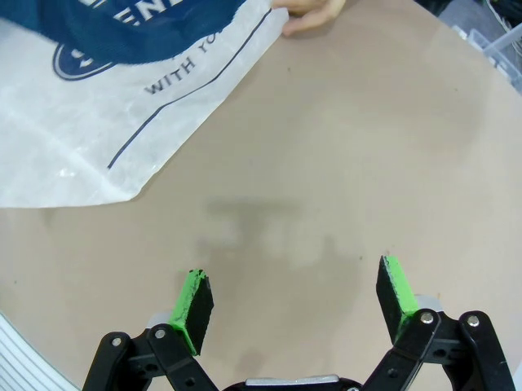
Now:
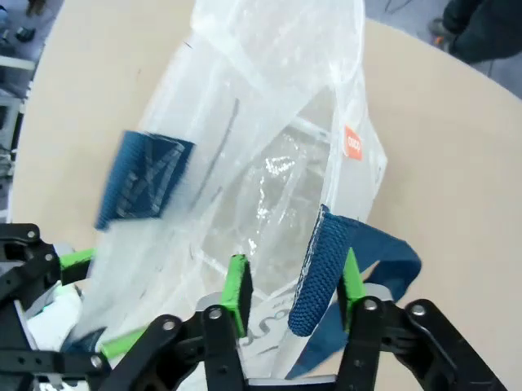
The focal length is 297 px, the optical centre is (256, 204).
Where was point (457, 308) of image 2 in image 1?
[380, 213]
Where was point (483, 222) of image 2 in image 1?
[408, 107]
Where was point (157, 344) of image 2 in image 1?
on the gripper
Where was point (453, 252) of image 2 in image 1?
[369, 130]
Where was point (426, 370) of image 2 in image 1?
on the gripper
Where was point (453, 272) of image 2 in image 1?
[370, 156]
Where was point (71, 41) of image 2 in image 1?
out of view
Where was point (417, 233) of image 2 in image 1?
[320, 96]
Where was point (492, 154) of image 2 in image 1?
[416, 49]
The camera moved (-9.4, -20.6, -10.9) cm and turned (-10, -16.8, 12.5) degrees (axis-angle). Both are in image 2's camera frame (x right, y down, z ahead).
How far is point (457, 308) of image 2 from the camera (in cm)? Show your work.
Match in image 1: (380, 213)
Lens distortion: too large to triangulate
Estimated depth ≈ 31.9 cm
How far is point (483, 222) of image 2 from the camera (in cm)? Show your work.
Match in image 1: (408, 107)
Lens distortion: too large to triangulate
Estimated depth ≈ 30.3 cm
